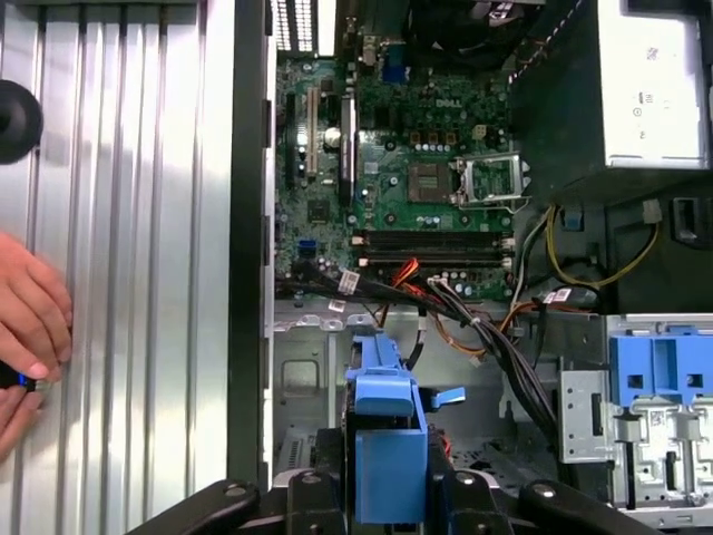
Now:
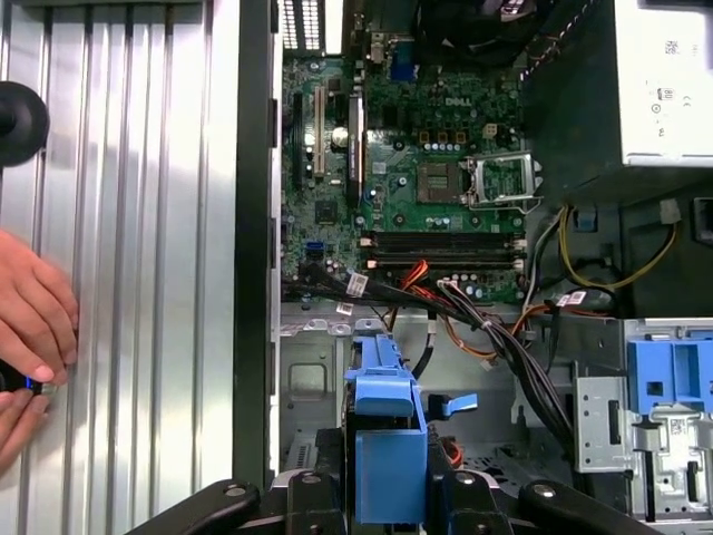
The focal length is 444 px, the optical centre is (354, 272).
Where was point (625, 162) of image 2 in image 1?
[608, 163]
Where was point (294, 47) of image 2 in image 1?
[287, 48]
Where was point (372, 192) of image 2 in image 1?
[364, 191]
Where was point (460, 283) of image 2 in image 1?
[450, 281]
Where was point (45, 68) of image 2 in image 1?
[39, 67]
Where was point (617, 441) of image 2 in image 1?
[600, 433]
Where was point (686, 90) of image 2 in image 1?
[666, 95]
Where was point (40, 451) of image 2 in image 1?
[33, 448]
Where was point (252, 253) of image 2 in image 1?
[246, 250]
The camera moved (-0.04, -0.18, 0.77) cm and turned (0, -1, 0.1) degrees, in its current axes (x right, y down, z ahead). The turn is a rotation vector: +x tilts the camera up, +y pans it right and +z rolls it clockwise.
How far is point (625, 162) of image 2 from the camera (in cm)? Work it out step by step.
Same point in image 1: (608, 163)
Lens distortion: small
Corrected for the turn = (608, 163) rotated by (0, 1, -0.1) degrees = (618, 161)
Shift in x = 618 - 625 = -7 px, too small to triangulate
Depth ~ 30.3 cm
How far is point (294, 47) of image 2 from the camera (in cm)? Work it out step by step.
Same point in image 1: (287, 48)
Lens distortion: small
Corrected for the turn = (287, 48) rotated by (0, 1, -0.1) degrees = (295, 49)
Shift in y = 49 - 47 = 2 px, too small to triangulate
Depth ~ 42.1 cm
